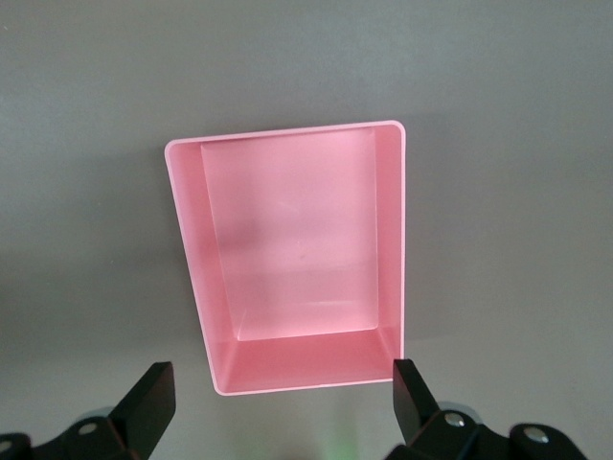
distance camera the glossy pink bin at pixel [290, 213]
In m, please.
0.494
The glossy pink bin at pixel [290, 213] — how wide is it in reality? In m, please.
0.243
